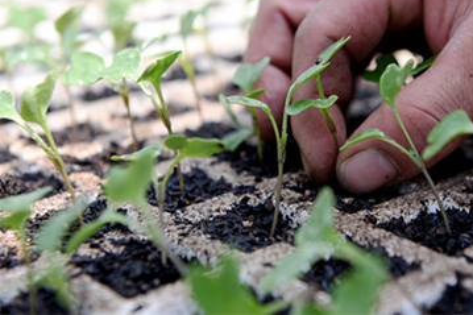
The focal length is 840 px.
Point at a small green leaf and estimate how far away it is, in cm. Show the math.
Position in the image: (449, 132)
Endpoints: (423, 152), (469, 120)
Apparent size = √((469 − 423)² + (152 − 120)²) = 56 px
Real size ≈ 1.5 cm
Distance = focal length × real size / apparent size = 840 × 1.5 / 56 = 22.5 cm
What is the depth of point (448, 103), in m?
0.283
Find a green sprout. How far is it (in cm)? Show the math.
Position in the image: (289, 112)
Endpoints: (270, 236), (344, 38)
Apparent size = √((344 − 270)² + (236 − 38)²) = 211 px
Real size ≈ 6.7 cm
Distance = focal length × real size / apparent size = 840 × 6.7 / 211 = 26.7 cm
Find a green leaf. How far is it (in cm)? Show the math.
Position in the image: (307, 243)
Endpoints: (270, 290), (333, 197)
Apparent size = √((333 − 270)² + (290 − 197)²) = 112 px
Real size ≈ 2.9 cm
Distance = focal length × real size / apparent size = 840 × 2.9 / 112 = 21.8 cm
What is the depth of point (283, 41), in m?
0.365
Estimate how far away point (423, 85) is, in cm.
28.5
